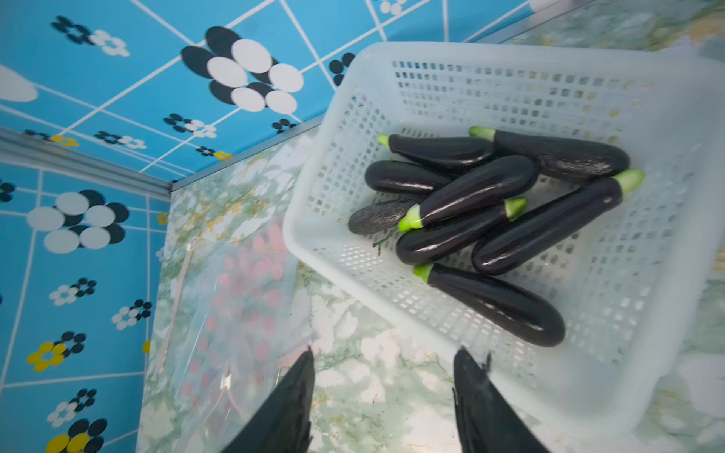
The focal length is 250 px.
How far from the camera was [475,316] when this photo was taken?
273 mm

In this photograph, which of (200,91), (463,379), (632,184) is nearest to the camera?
(463,379)

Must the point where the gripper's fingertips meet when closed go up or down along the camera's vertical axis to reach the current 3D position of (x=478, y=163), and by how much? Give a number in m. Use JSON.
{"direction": "up", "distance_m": 0.115}

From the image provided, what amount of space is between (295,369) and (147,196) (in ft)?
2.66

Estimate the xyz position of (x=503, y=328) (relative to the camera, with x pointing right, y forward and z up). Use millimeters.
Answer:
(128, 256, -101)

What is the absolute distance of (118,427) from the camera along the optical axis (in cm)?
53.4

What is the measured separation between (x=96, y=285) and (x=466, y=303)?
75.4cm

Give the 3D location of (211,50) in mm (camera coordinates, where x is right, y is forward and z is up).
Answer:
(-250, 380, 242)

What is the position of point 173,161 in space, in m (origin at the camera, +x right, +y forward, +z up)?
(-0.489, 0.605, 0.135)

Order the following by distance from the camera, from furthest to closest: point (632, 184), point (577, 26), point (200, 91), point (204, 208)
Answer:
point (204, 208) > point (200, 91) > point (577, 26) > point (632, 184)

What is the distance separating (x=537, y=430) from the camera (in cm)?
25.4

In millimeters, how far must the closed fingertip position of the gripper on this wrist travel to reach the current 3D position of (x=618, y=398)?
184

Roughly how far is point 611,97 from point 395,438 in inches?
16.03

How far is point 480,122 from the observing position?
0.34 meters

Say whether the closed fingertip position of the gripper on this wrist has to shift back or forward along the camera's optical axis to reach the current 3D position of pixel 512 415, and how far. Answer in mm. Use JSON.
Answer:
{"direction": "back", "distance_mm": 30}

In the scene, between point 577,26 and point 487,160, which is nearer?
point 487,160

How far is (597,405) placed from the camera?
0.549ft

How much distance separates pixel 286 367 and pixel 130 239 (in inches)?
20.93

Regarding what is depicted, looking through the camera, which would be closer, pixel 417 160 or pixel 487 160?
pixel 487 160

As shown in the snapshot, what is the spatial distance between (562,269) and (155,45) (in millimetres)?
607

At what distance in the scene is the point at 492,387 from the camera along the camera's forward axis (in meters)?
0.07

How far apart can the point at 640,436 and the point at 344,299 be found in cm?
32.7

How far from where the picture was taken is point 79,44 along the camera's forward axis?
1.179 feet

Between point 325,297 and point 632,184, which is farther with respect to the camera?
point 325,297

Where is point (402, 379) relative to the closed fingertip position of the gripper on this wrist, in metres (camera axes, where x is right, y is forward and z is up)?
(0.031, 0.221, -0.134)

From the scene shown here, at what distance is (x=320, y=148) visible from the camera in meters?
0.32

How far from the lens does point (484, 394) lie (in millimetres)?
72
